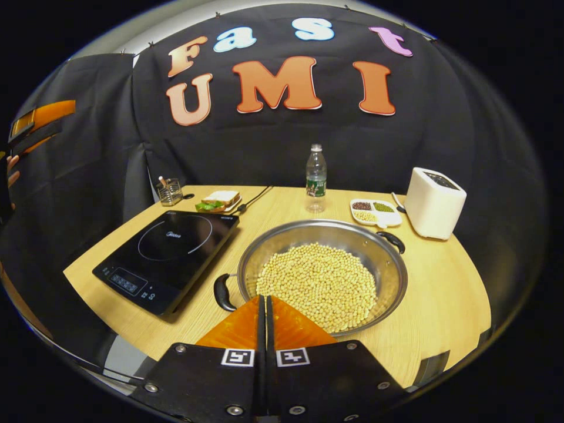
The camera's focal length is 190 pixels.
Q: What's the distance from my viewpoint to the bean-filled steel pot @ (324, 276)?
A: 0.311 m
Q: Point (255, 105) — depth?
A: 0.672 m
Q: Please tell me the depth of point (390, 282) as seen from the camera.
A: 0.243 m
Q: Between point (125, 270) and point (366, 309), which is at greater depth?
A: point (125, 270)
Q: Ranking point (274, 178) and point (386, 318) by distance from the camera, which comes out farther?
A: point (274, 178)
